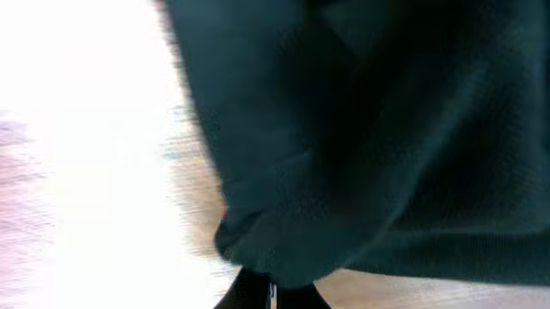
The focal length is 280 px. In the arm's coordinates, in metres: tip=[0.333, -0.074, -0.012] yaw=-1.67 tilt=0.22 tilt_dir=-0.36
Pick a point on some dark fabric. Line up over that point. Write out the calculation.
Dark fabric: pixel (361, 147)
Going straight down, the gripper lands at: (272, 251)
Offset right in the image ≈ 0.026 m
Offset up in the image ≈ 0.038 m
Image right, in the arm's axes = (cos(yaw), sin(yaw)) = (cos(-1.67), sin(-1.67)) = (-0.099, -0.995)
Image up, in the arm's axes = (-sin(yaw), cos(yaw)) = (0.995, -0.099)
Move = offset right * image right + offset up * image up = 0.026 * (-0.099, -0.995) + 0.038 * (0.995, -0.099) = (0.035, -0.030) m
New position = tip + move = (0.333, -0.074) + (0.035, -0.030) = (0.368, -0.104) m
Length of the move = sqrt(0.035^2 + (-0.030)^2) = 0.046 m
Lined up before moving (within 0.02 m)? 0.046 >= 0.02, so no
